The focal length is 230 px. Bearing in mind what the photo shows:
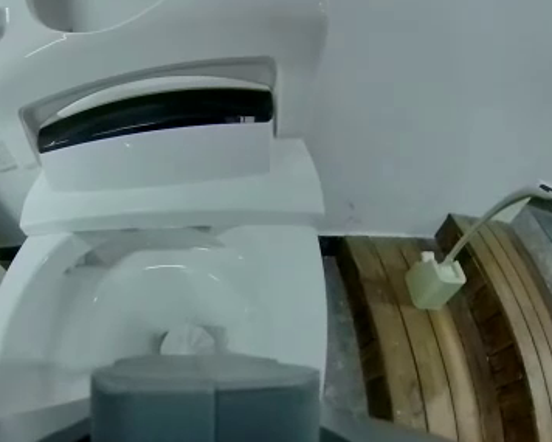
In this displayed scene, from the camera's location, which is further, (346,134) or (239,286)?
(346,134)

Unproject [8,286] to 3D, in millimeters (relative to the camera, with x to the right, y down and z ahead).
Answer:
(-316, 61, 155)

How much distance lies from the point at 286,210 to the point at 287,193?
0.066ft

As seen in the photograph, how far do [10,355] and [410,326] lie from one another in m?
0.74

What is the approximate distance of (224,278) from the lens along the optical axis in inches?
13.39

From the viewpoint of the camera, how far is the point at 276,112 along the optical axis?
25.6 cm

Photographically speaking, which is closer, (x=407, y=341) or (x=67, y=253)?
(x=67, y=253)

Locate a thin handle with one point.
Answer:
[495, 208]

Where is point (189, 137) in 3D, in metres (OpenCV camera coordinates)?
(-0.085, -0.091, 0.236)

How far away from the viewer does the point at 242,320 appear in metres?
0.32

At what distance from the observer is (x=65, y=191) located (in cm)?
22.8

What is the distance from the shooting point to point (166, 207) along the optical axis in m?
0.24

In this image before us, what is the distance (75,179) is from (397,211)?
765 mm

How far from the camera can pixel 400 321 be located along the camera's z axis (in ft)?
1.76

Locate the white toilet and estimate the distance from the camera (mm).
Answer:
[163, 295], 344 mm

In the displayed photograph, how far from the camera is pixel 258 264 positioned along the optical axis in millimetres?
249

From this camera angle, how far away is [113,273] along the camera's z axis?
31.1cm

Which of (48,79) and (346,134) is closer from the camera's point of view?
(48,79)
